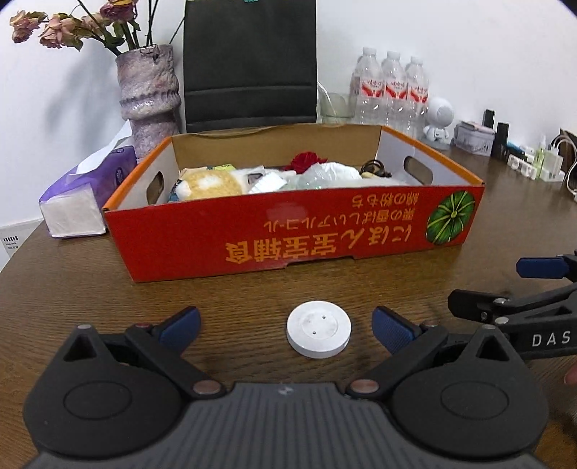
Is the breadth of the white round disc smaller than 0.02 m? (Y/N) N.
Give the 3D distance separating the white round disc at column 317, row 326 and the cardboard box at column 259, row 232. [m] Just the number. 0.076
Is the cardboard box at column 259, row 232 or the white round disc the nearer one? white round disc
